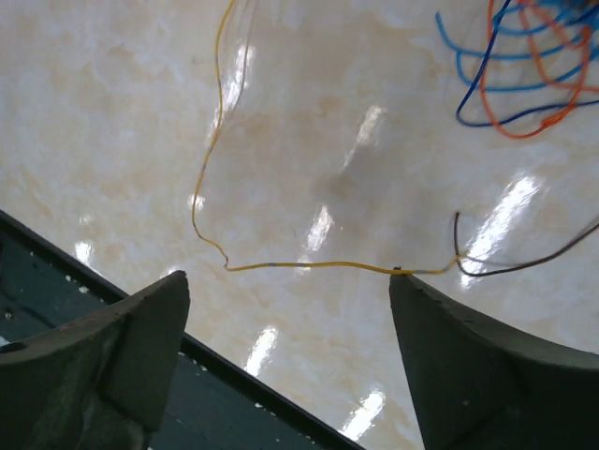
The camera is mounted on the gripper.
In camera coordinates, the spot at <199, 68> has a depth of 24 cm.
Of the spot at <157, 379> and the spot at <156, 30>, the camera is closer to the spot at <157, 379>.
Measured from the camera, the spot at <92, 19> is 26 cm away.
